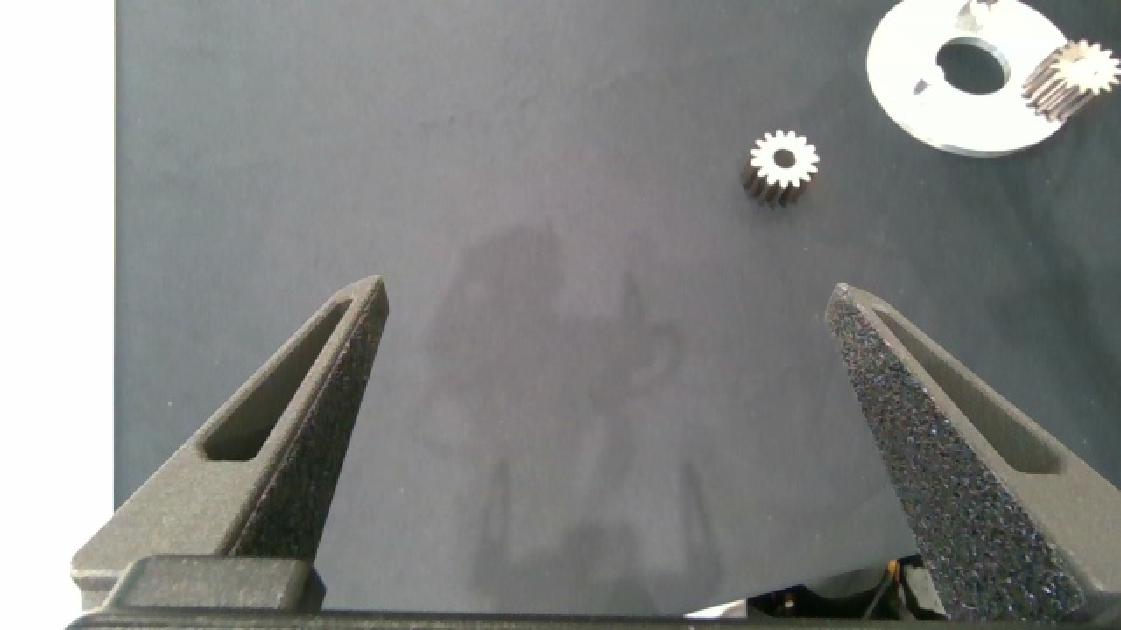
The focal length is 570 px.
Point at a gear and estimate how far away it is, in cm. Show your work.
Location: (1076, 72)
Edges: (1054, 53), (1087, 102)
Span in the image = sqrt((1087 - 1054)^2 + (102 - 53)^2) = 59 px
Actual span: about 3.9 cm
Depth = focal length * actual span / span in the image = 570 * 3.9 / 59 = 37.7 cm
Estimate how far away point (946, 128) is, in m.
0.388
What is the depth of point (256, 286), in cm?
37.4
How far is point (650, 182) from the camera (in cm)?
38.9
